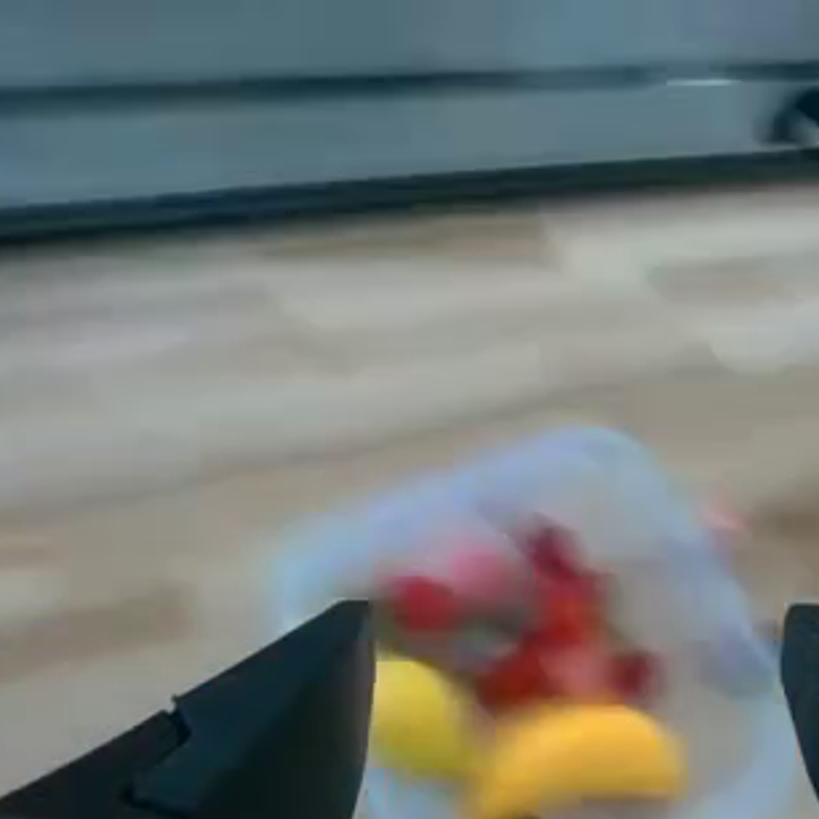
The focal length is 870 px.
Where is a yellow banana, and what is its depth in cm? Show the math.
Pixel: (574, 761)
Opposite edges: (558, 704), (580, 805)
Apparent size = √((580 − 558)² + (805 − 704)²) = 103 px
Actual size ≈ 4.4 cm
Depth = focal length × actual size / apparent size = 870 × 4.4 / 103 = 37.2 cm
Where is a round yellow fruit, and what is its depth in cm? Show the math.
Pixel: (417, 718)
Opposite edges: (416, 778), (430, 667)
Apparent size = √((430 − 416)² + (778 − 667)²) = 112 px
Actual size ≈ 4.9 cm
Depth = focal length × actual size / apparent size = 870 × 4.9 / 112 = 38.1 cm
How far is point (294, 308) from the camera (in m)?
0.466
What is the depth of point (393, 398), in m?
0.461
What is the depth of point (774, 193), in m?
0.644
